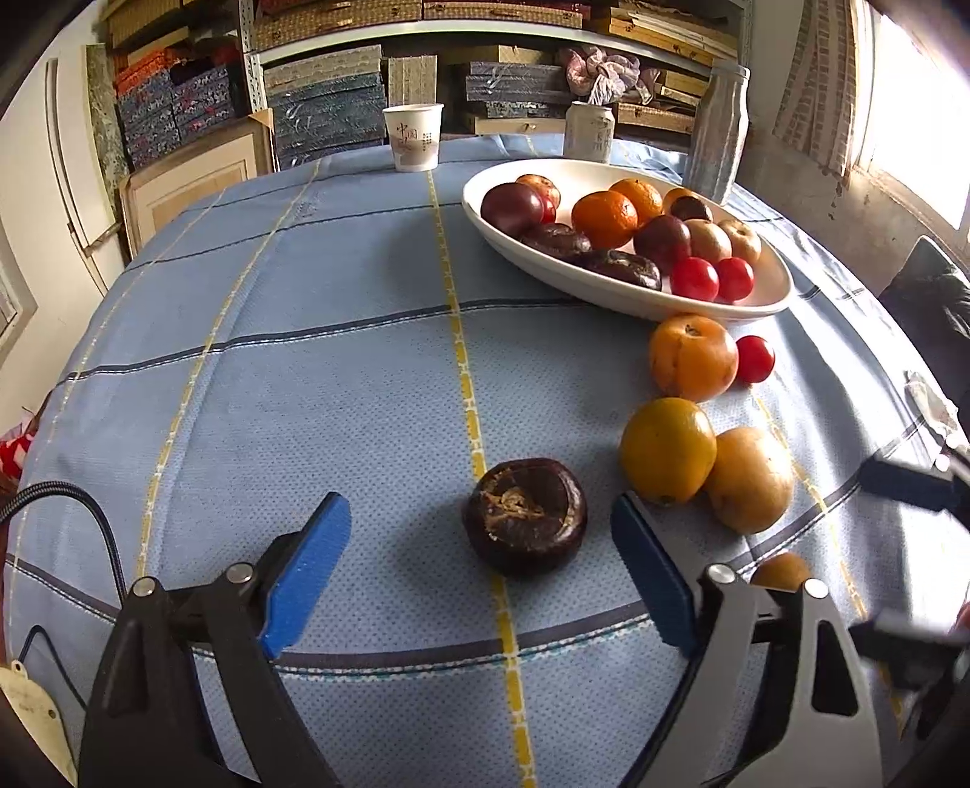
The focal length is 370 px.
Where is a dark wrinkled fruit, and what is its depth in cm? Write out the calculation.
Position in the image: (523, 515)
Edge pixels: (469, 539), (583, 494)
Size in pixels = √((583 - 469)² + (539 - 494)²) = 123 px
True size ≈ 3.8 cm
Depth = focal length · true size / size in pixels = 370 · 3.8 / 123 = 11.4 cm
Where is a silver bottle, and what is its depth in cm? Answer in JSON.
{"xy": [719, 126], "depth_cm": 29.8}
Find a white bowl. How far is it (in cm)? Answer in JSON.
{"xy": [577, 179], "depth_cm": 30.9}
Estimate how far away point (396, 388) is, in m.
0.166
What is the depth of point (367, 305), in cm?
20.6
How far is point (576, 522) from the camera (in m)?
0.108
